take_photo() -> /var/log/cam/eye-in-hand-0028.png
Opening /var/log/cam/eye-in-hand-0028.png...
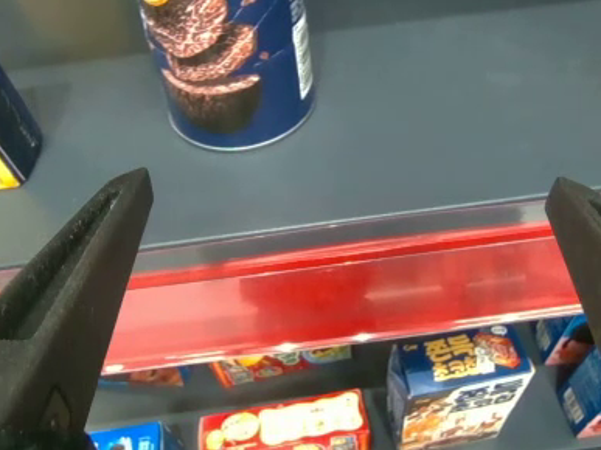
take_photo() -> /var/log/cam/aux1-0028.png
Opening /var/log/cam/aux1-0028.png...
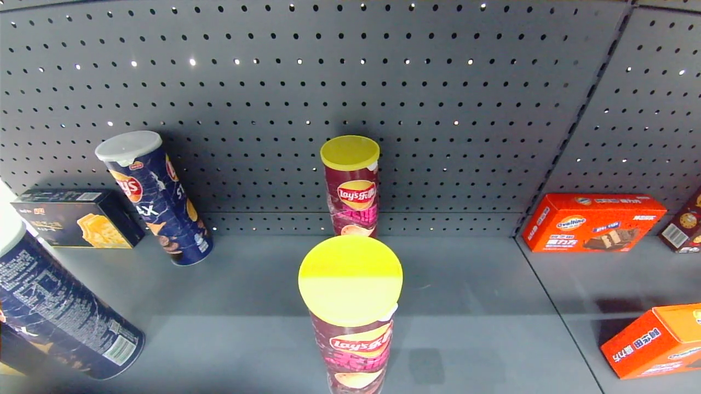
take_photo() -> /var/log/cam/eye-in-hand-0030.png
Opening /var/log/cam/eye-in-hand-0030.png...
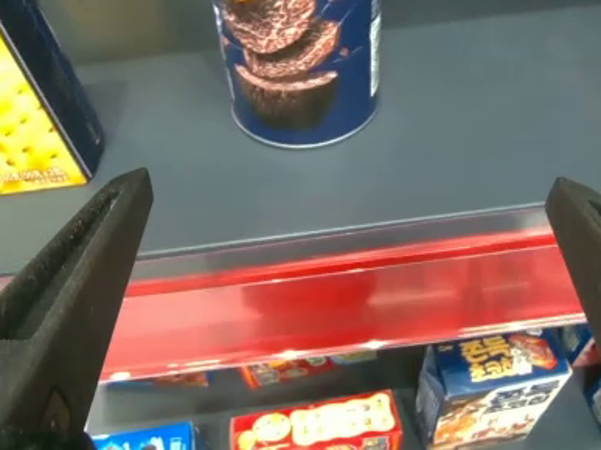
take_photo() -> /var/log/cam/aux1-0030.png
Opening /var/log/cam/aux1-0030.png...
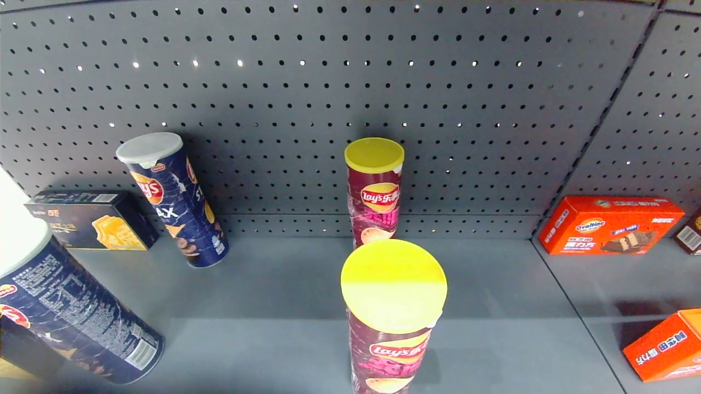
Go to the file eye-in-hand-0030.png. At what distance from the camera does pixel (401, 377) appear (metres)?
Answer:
0.557m
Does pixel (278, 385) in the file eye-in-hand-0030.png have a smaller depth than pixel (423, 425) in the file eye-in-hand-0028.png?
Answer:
No
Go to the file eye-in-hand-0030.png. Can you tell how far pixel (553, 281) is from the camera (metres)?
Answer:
0.186m
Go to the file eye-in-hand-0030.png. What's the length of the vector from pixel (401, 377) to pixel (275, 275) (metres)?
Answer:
0.422m
